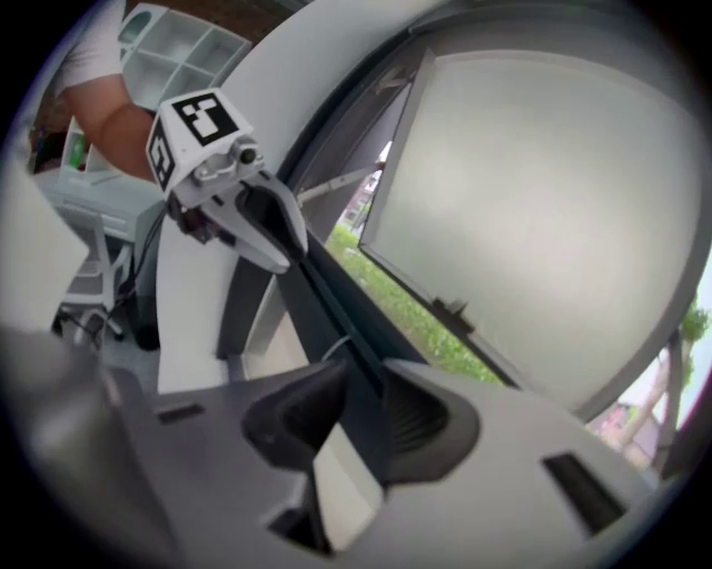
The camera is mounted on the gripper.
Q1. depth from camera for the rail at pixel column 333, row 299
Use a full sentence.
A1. Looking through the camera, the rail at pixel column 333, row 299 is about 175 mm away.

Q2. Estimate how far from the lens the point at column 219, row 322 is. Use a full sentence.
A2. The depth of the point at column 219, row 322 is 543 mm.

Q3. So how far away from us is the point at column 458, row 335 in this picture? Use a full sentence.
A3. The point at column 458, row 335 has a depth from the camera of 340 mm.

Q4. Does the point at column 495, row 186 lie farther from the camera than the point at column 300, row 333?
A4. yes

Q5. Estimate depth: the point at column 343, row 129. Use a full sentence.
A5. The distance from the camera to the point at column 343, row 129 is 351 mm.

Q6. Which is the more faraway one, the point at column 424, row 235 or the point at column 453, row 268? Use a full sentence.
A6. Between the point at column 453, row 268 and the point at column 424, row 235, the one that lies farther from the camera is the point at column 424, row 235.

